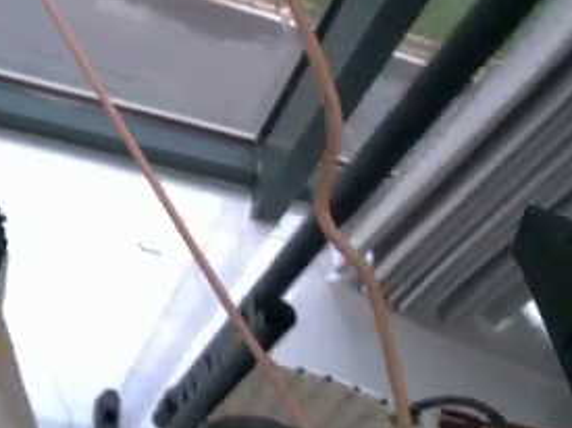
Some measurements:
From the camera's viewpoint, the closer of pixel (431, 298) and pixel (115, 283) is pixel (115, 283).
Seen from the camera, of pixel (429, 298) and pixel (533, 73) the further one is pixel (429, 298).
Along the camera's viewing axis, pixel (412, 59) is 4.2 feet out.
The depth of pixel (44, 61) is 4.1 feet.
The real-world distance between pixel (44, 61) and pixel (431, 298) is approximately 2.9 feet.
From where the picture was taken, pixel (554, 185) is about 4.0 feet away.
